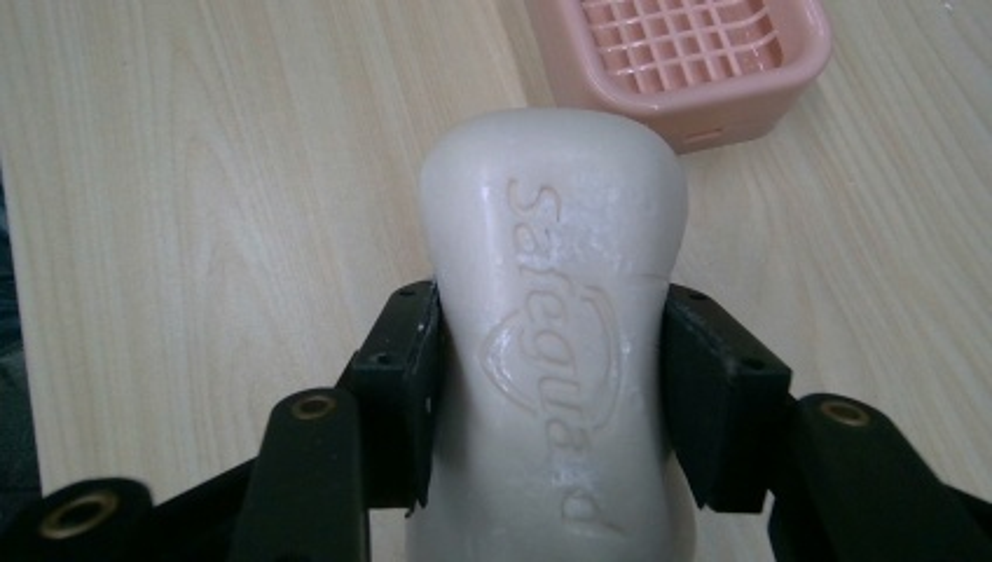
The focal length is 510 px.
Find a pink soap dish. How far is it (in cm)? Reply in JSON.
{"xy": [700, 66], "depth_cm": 17.5}
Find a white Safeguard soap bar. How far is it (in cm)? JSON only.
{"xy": [553, 183], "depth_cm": 7.5}
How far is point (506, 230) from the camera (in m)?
0.074
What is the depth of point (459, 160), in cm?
7.9
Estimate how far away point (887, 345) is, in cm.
17.4
